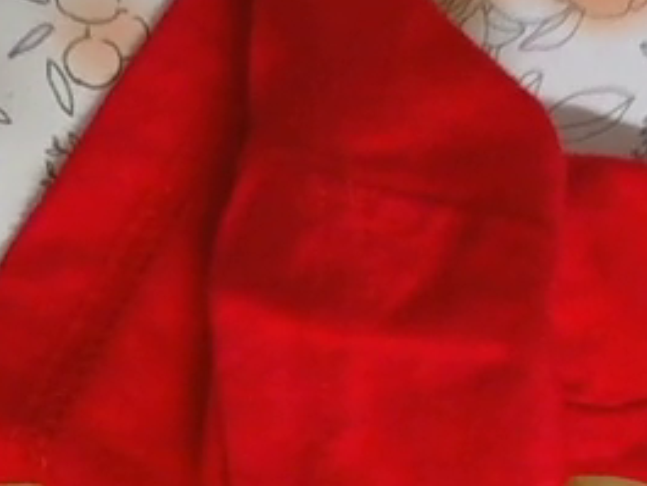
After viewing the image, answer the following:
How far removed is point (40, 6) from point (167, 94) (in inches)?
0.87

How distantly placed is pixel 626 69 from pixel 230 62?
2.96 inches

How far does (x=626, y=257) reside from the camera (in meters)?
0.176

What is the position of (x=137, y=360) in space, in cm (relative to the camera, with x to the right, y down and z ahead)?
(-2.8, 1.8, 14.6)

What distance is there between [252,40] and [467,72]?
1.36 inches

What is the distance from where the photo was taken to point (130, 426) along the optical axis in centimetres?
14.7

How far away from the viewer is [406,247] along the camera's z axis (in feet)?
0.498

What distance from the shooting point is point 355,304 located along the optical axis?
15.0cm

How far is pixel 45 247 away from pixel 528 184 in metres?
0.076

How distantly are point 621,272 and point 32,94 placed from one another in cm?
10.8

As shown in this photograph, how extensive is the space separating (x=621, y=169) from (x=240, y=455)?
84 mm

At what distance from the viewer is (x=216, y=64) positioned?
14.3 centimetres

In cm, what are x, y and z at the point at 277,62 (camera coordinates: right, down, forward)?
(-0.7, -2.8, 14.4)

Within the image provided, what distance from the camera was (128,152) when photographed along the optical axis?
0.460 feet

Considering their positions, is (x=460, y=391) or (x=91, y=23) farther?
(x=460, y=391)

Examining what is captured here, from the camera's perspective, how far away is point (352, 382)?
0.152 metres

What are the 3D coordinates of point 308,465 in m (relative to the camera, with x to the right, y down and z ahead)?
(-0.002, 0.035, 0.153)

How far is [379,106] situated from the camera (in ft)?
0.483

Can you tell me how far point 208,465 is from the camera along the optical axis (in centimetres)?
15.2
